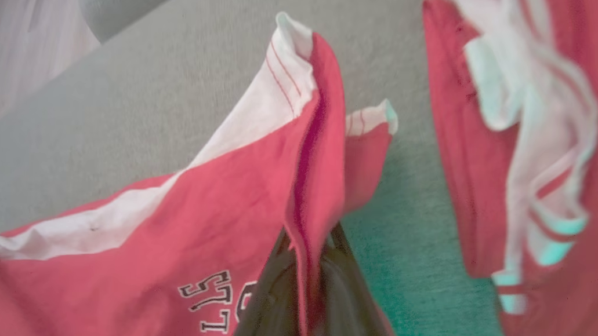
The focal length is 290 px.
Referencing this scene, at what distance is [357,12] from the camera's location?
168mm

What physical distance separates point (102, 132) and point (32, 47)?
1.73 meters

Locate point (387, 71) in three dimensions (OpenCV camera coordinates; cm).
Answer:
(4.5, -4.9, 14.9)

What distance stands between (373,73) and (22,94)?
1763 millimetres

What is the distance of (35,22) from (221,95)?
195.2cm

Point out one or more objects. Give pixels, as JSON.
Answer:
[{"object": "garment", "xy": [139, 260]}]

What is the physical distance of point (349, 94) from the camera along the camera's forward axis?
153 mm

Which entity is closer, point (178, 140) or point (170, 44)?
point (178, 140)

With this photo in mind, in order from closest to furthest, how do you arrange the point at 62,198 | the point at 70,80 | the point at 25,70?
the point at 62,198 < the point at 70,80 < the point at 25,70

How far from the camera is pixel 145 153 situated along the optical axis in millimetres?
202

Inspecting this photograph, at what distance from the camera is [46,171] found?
254 millimetres

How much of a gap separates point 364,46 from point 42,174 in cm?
29.3

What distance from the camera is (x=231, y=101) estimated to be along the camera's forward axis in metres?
0.18

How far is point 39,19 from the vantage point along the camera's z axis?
1466 millimetres

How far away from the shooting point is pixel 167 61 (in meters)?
0.23

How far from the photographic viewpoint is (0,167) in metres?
0.31

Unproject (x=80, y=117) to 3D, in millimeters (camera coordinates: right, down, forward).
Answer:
(-192, -44, 256)

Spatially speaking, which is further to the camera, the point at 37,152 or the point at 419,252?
the point at 37,152
